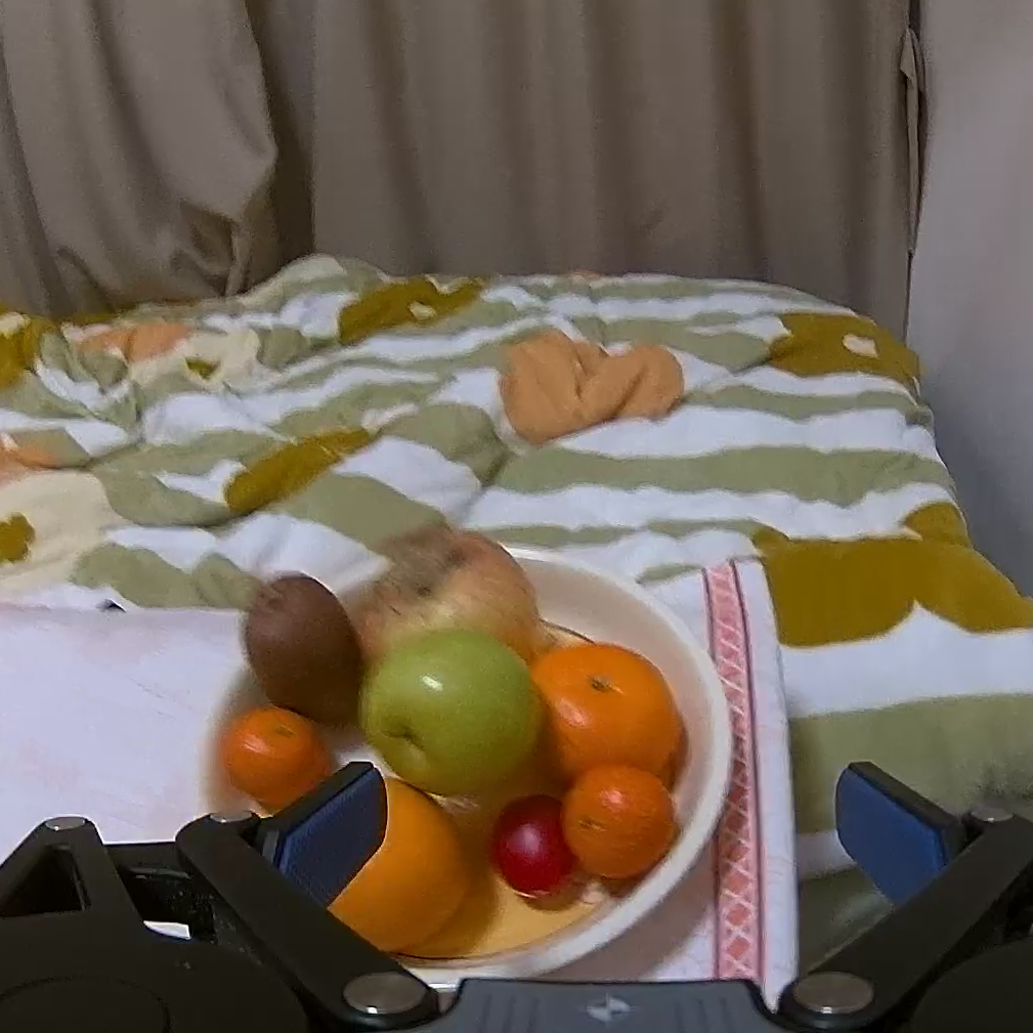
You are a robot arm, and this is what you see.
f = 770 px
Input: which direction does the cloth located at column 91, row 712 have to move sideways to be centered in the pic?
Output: right
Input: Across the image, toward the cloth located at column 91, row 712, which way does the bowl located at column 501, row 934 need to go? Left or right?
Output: left
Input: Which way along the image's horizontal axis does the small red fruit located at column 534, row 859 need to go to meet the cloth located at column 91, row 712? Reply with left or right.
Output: left
